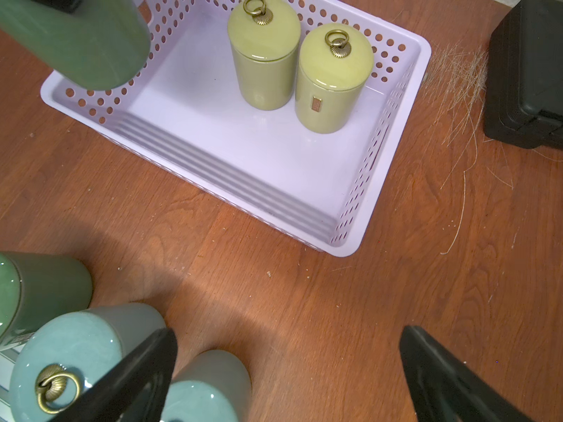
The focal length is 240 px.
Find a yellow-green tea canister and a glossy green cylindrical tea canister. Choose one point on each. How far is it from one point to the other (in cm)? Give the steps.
Yellow-green tea canister: pixel (337, 55), depth ≈ 23.8 cm
Glossy green cylindrical tea canister: pixel (20, 289), depth ≈ 18.7 cm
Gap across the image ≈ 33.1 cm
Depth gap = 23.8 − 18.7 = 5.1 cm
Distance = √(gap across the image² + depth gap²) = √(33.1² + 5.1²) = 33.5 cm
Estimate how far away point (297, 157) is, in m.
0.310
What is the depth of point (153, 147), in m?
0.303
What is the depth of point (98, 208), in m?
0.283
